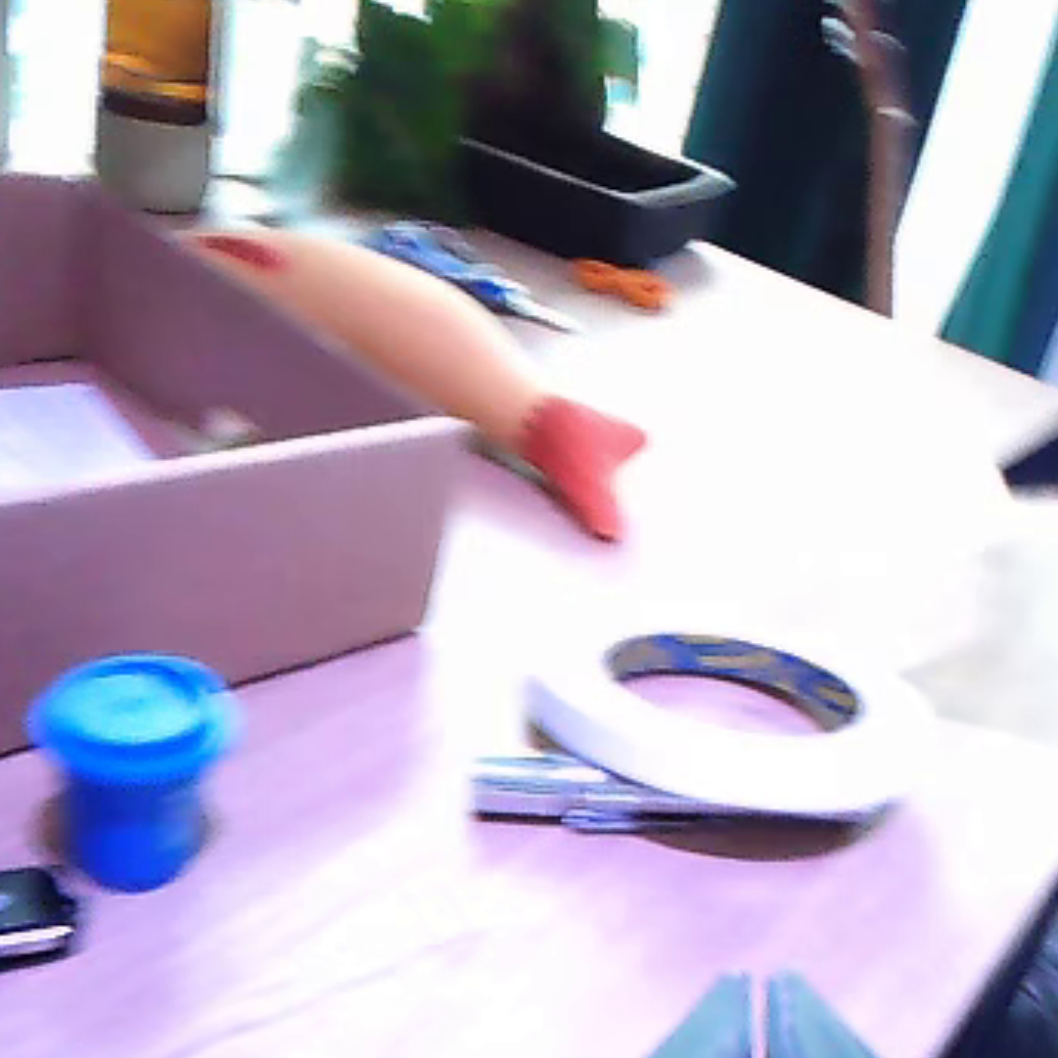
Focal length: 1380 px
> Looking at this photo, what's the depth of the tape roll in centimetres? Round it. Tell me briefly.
37 cm or so.
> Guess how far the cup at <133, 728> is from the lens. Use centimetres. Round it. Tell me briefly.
That's 28 cm.
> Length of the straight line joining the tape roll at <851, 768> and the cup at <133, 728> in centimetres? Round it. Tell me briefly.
Close to 18 cm.
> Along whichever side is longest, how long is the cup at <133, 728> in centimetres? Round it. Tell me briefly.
That's around 5 cm.
